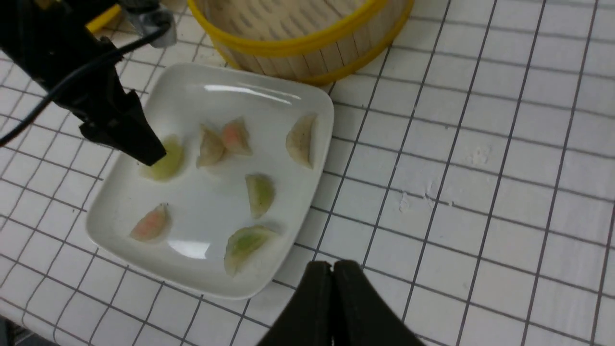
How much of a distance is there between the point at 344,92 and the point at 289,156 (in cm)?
9.5

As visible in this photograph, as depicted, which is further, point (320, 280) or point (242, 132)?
point (242, 132)

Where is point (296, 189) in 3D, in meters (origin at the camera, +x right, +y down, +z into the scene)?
(-0.021, 0.009, 0.449)

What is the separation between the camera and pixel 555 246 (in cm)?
37.3

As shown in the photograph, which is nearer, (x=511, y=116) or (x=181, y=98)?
(x=511, y=116)

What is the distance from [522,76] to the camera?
435 mm

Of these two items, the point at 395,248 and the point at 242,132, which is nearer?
the point at 395,248

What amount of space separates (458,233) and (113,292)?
35.5 cm

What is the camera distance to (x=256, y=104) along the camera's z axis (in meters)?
0.500

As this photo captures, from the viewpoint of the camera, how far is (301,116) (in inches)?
18.74

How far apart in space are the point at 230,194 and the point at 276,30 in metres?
0.196

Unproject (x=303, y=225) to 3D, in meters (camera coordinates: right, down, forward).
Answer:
(-0.013, 0.045, 0.436)

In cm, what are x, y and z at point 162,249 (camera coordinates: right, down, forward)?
(-16.3, 7.2, 46.2)

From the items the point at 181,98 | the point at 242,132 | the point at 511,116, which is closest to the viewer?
the point at 511,116

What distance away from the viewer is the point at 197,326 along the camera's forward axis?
42.3 cm

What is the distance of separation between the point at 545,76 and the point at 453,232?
7.15 inches

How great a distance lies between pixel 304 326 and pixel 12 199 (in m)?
0.594

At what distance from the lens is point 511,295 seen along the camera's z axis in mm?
368

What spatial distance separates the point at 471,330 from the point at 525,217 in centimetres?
11.0

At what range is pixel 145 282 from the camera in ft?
1.494

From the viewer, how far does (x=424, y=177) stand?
424 mm

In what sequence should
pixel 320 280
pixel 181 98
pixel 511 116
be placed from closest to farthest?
pixel 320 280 < pixel 511 116 < pixel 181 98

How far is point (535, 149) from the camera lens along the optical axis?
0.407m
